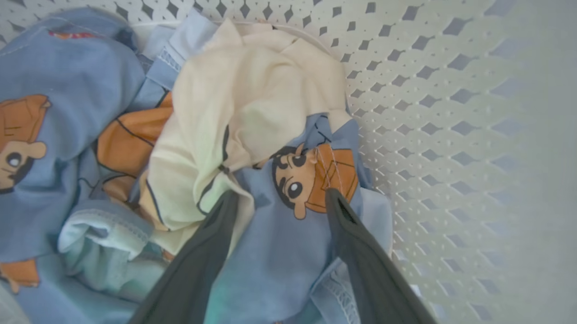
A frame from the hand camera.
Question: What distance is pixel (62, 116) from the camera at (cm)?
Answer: 9.4

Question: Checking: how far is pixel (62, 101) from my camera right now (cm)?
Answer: 9.5

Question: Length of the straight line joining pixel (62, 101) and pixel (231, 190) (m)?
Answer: 0.088

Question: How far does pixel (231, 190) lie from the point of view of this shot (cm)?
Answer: 9.5

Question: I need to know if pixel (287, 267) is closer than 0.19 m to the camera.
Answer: Yes.

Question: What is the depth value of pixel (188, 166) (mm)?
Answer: 101

